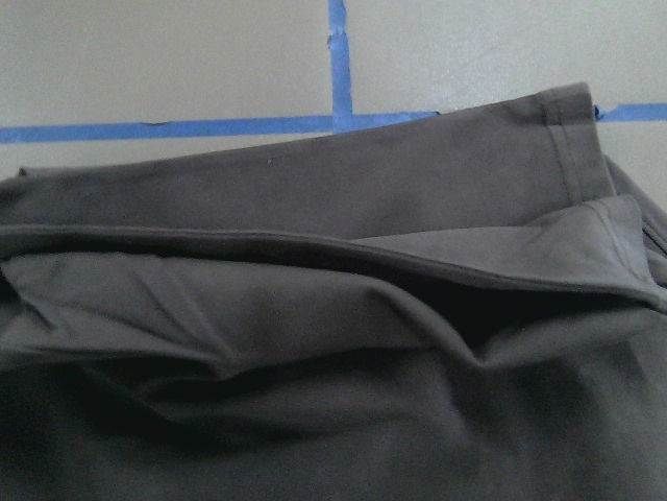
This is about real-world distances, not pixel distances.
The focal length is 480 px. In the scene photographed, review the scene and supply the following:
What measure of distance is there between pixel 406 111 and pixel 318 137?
4.7 cm

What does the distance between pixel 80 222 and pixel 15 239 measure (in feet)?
0.094

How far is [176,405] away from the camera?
18.8 cm

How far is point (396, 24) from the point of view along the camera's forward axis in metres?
0.265

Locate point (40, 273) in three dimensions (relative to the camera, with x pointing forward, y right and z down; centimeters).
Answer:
(19.0, -11.7, 1.0)

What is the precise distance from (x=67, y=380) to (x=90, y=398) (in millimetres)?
12

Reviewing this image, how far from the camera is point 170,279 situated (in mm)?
190

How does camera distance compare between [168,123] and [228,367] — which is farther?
[168,123]

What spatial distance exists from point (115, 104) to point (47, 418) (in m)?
0.153

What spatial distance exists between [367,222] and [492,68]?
112 millimetres

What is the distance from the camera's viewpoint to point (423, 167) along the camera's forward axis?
0.750ft

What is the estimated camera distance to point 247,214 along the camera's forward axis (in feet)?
0.725

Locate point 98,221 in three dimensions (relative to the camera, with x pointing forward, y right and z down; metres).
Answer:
(0.220, -0.108, -0.012)

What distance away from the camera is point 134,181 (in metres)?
0.226

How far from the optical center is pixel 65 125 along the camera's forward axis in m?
0.245

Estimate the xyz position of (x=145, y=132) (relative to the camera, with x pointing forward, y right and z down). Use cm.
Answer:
(24.3, -9.5, -5.9)

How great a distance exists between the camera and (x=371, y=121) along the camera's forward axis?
0.791 ft

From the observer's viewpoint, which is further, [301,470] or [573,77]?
[573,77]

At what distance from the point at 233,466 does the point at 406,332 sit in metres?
0.085

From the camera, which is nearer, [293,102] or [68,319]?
[68,319]

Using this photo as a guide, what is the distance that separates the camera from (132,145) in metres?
0.240
